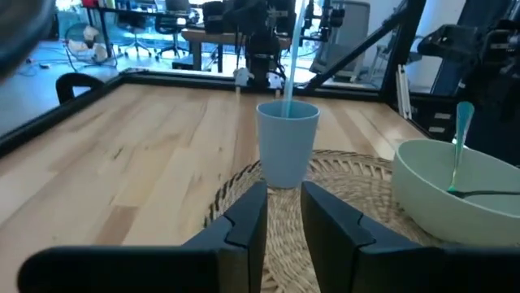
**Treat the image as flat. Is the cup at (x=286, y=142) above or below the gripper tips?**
above

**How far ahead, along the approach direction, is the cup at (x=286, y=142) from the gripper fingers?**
8 inches

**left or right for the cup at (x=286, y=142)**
right

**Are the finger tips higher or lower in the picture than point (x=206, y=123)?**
lower

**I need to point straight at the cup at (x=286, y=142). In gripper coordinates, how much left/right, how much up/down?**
right by 1 inch and down by 2 inches

